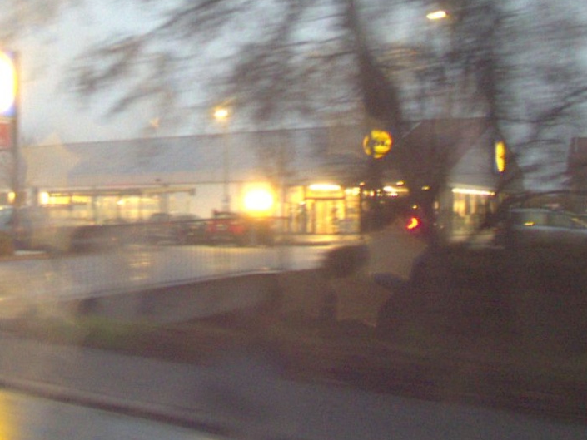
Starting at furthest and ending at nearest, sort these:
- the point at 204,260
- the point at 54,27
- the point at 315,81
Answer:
the point at 315,81 → the point at 204,260 → the point at 54,27

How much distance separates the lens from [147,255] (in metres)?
12.8

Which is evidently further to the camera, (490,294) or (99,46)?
(99,46)

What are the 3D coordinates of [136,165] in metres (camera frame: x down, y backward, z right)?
(-0.77, -11.86, -2.26)

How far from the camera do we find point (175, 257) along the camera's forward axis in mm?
13404

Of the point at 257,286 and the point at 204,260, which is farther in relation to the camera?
the point at 257,286

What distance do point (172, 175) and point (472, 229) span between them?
4793cm

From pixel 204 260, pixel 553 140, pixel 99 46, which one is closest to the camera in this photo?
pixel 553 140

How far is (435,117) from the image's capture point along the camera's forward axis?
35.7ft

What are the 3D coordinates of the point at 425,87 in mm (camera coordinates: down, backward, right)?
(-1615, -11029, 1578)

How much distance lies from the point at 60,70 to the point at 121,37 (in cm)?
113

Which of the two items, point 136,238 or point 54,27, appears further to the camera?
point 136,238

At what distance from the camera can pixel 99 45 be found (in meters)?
12.2

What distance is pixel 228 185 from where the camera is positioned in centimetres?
5479

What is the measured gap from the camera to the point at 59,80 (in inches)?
465

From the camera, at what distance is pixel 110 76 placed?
12.2 meters

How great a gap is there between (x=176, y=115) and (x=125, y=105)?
5.71ft

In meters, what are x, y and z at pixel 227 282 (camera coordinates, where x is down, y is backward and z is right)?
(1.07, -14.71, -1.18)

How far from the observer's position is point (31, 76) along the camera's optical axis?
1045cm

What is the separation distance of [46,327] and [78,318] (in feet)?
3.67

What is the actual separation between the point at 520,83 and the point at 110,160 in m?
5.74

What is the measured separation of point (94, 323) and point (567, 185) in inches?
213

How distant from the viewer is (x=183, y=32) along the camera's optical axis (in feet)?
40.9
